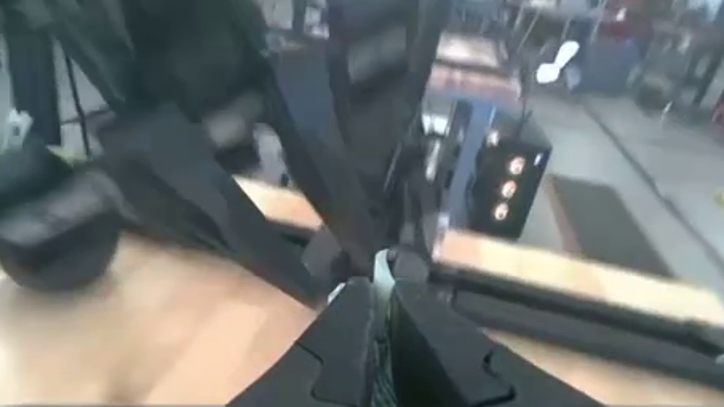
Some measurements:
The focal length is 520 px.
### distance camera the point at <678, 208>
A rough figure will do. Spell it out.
three hundred seventeen centimetres

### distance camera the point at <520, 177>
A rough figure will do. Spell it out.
two hundred thirty-four centimetres

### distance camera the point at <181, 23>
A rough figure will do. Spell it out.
eighteen centimetres

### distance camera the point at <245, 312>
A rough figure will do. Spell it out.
forty-six centimetres

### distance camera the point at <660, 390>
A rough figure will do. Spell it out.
forty-seven centimetres

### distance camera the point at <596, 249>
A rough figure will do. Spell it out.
two hundred fifty-two centimetres

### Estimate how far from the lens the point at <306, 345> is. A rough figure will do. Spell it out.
eight centimetres

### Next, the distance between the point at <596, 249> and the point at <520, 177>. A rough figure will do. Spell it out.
fifty-six centimetres

